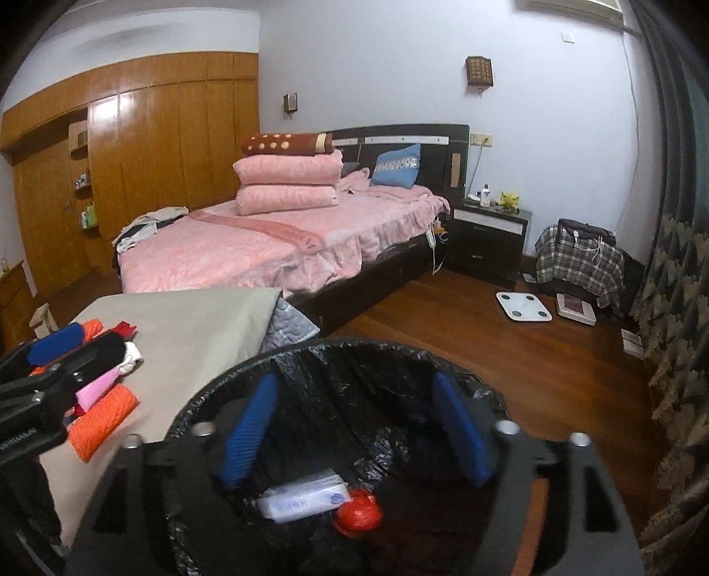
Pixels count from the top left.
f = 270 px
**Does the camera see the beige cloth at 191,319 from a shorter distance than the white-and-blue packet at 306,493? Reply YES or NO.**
NO

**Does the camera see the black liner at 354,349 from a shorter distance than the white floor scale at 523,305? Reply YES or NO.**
YES

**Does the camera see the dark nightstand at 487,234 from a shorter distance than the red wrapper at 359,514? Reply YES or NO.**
NO

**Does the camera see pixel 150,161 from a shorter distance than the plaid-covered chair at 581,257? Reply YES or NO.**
NO

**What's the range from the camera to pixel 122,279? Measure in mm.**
827 mm

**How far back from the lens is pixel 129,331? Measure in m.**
0.364 m

